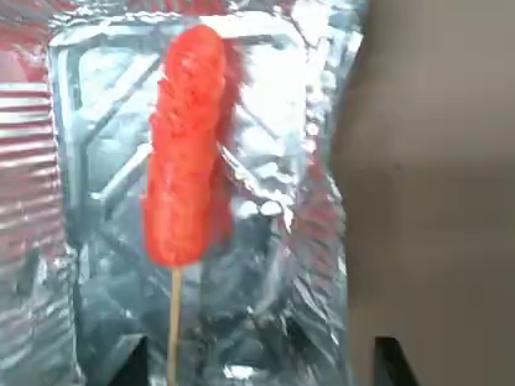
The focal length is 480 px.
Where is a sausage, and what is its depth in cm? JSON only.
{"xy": [185, 145], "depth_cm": 19.0}
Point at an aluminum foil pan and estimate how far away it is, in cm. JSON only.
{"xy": [8, 177], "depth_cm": 19.0}
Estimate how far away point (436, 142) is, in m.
0.21
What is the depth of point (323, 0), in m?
0.16
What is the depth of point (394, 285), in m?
0.22
